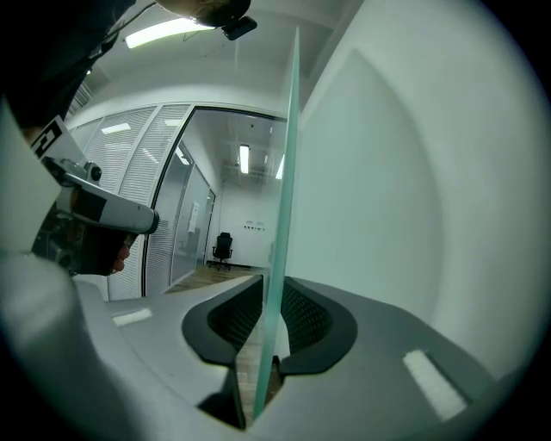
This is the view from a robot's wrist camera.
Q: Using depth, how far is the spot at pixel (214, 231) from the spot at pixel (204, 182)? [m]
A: 1.52 m
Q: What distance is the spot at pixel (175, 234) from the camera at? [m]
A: 1.63 m
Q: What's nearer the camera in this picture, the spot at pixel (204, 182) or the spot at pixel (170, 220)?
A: The spot at pixel (170, 220)
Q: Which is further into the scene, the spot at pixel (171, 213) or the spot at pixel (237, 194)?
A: The spot at pixel (237, 194)
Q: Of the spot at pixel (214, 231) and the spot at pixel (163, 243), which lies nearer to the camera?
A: The spot at pixel (163, 243)
